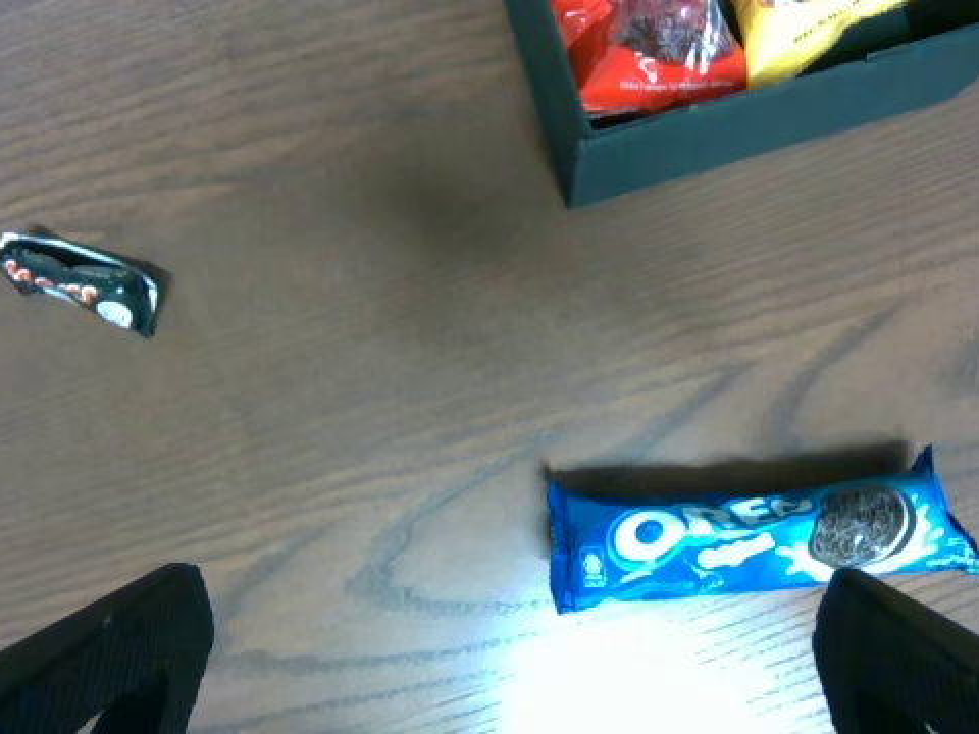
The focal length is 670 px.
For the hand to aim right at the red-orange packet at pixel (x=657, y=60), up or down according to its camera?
Up

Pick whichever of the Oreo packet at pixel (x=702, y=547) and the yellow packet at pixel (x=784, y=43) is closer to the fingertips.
The Oreo packet

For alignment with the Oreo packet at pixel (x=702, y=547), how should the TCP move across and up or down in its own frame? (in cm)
Right by 8.2cm, down by 11.7cm

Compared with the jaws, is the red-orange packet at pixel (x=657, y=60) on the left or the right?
Right

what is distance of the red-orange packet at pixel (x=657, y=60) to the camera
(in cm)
28.2cm

